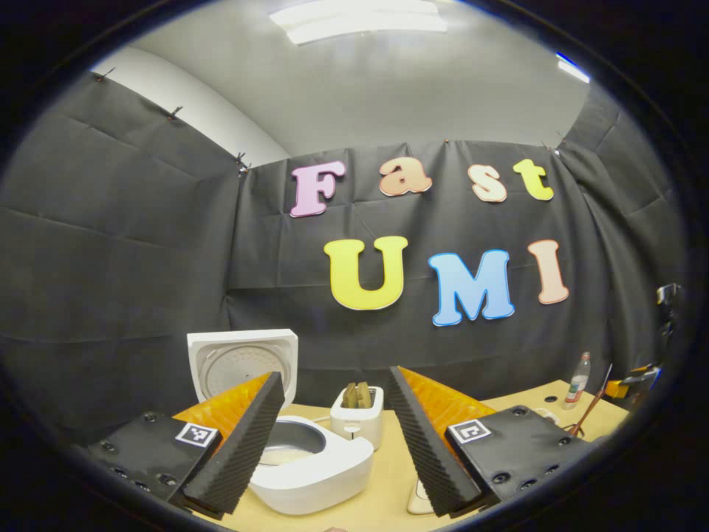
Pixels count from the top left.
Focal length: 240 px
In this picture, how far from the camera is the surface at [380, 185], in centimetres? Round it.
108 cm

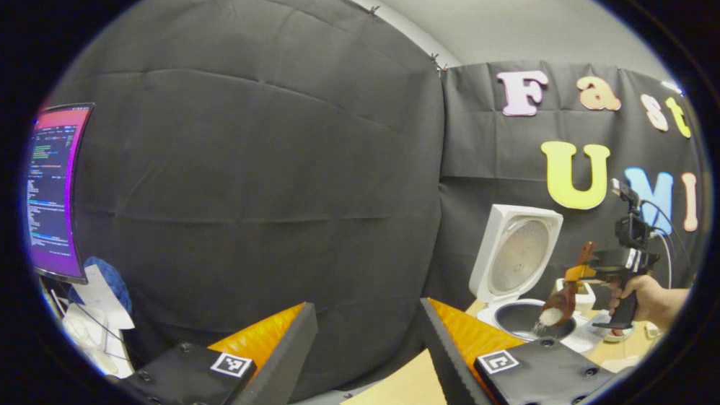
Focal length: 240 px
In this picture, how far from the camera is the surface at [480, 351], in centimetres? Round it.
7 cm

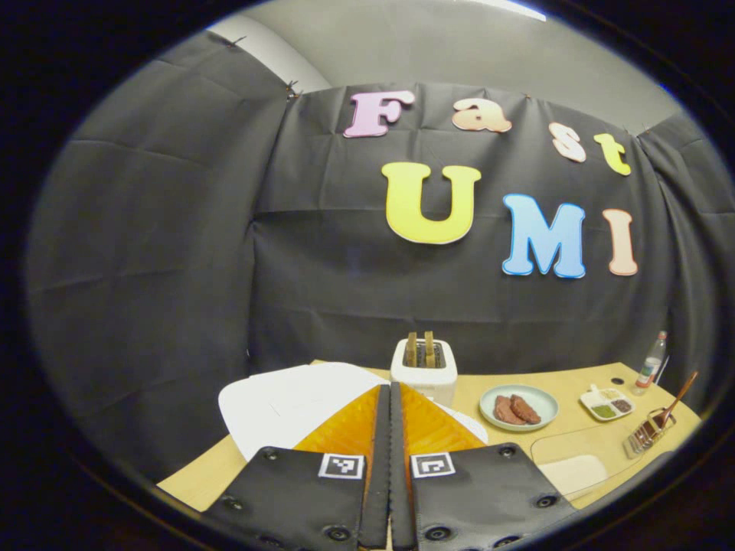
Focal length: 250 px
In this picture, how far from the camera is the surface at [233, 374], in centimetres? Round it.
82 cm

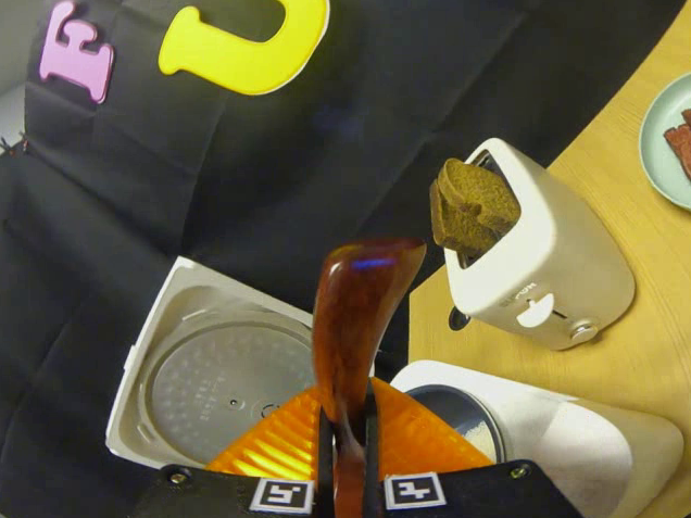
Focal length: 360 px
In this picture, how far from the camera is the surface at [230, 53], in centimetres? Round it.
53 cm

